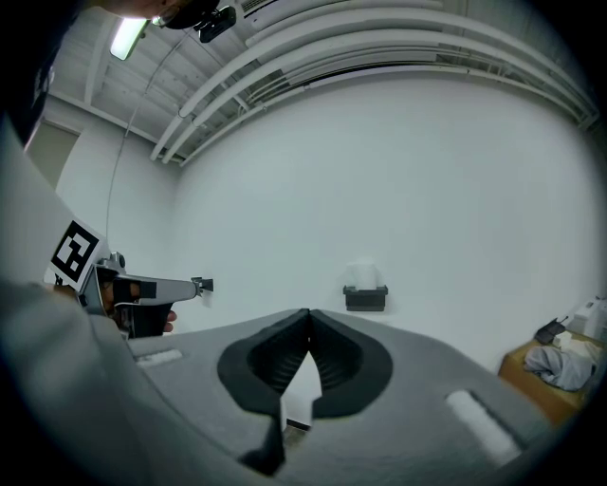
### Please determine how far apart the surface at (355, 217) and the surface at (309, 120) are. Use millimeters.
approximately 796mm

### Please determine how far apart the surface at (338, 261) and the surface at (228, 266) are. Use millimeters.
approximately 755mm

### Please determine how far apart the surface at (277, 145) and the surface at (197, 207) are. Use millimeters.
approximately 1014mm

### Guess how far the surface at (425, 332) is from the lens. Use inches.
approximately 18in

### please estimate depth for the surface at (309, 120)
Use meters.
approximately 0.84m

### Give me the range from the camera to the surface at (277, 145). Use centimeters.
approximately 91cm

